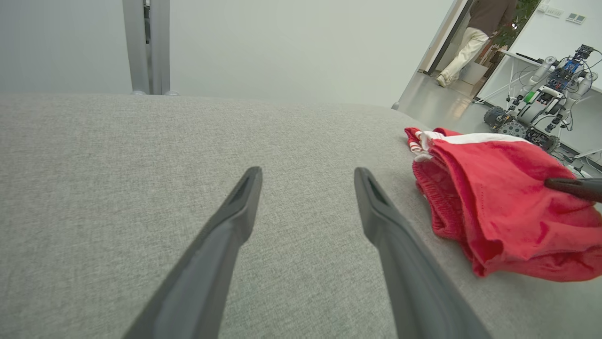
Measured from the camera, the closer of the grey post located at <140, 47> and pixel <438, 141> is pixel <438, 141>.
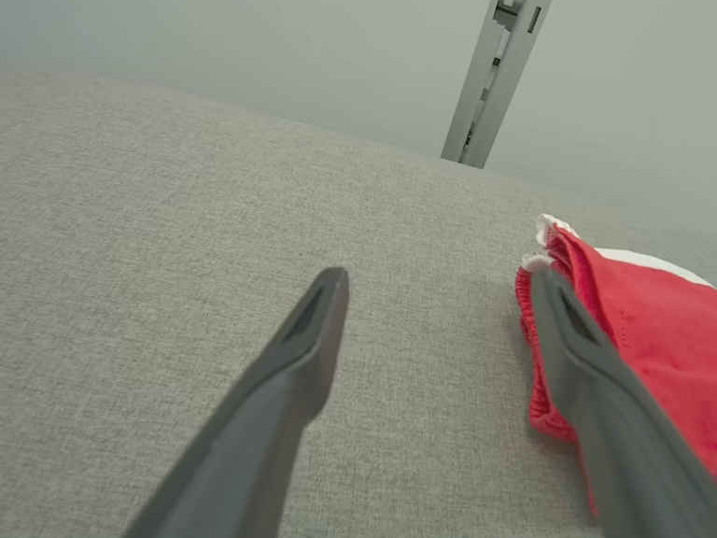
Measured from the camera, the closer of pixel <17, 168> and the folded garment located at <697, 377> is the folded garment located at <697, 377>.
